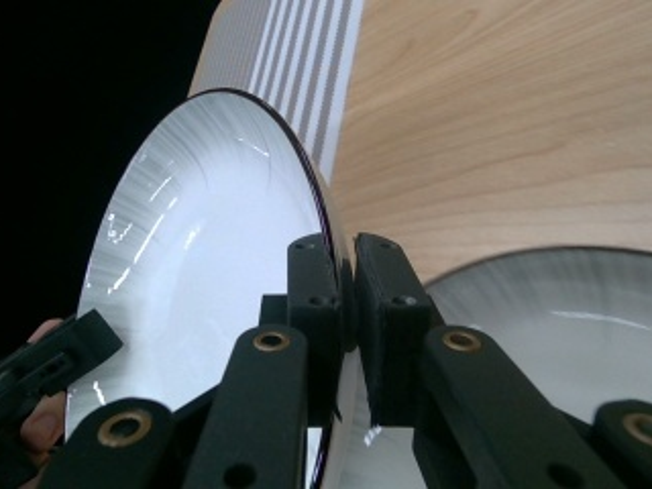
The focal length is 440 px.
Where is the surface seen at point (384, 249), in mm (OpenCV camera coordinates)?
(13, 1, 99)

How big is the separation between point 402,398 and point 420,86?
0.22m

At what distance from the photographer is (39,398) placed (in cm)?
19.5

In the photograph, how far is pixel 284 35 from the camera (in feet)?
1.36

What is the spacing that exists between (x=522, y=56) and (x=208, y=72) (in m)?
0.43

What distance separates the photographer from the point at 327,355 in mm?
77

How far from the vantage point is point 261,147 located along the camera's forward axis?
16.7 centimetres

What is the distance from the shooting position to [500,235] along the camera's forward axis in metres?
0.20

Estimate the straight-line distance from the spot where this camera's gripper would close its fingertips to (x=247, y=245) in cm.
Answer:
7.3

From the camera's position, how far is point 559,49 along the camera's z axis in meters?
0.20

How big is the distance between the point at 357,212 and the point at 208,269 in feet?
0.35

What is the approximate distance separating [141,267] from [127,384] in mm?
56

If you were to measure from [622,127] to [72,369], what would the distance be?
0.826 feet

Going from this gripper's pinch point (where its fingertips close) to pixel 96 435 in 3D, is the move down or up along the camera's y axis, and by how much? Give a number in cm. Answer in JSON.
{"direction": "down", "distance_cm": 1.6}

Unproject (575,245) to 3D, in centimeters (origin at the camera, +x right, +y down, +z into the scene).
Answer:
(9.4, 0.0, 17.1)

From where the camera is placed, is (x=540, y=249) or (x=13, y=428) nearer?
(x=540, y=249)

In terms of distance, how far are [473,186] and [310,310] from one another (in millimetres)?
159

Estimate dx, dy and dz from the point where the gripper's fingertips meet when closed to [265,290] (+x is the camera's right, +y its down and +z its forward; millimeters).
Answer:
(-26, 11, 53)

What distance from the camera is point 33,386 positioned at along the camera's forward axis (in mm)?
191

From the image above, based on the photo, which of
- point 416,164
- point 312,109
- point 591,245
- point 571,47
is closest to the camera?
point 591,245

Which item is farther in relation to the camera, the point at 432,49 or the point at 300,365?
the point at 432,49

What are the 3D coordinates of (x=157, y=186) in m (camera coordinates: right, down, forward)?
(-0.081, -0.028, 0.208)

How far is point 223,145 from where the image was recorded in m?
0.18

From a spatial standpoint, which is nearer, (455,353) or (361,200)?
(455,353)

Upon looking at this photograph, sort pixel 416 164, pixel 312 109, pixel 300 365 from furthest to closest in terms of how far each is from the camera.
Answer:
pixel 312 109 → pixel 416 164 → pixel 300 365

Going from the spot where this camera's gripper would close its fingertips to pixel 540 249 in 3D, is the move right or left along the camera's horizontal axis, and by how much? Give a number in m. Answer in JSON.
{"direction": "right", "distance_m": 0.081}

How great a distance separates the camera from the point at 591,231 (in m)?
0.17
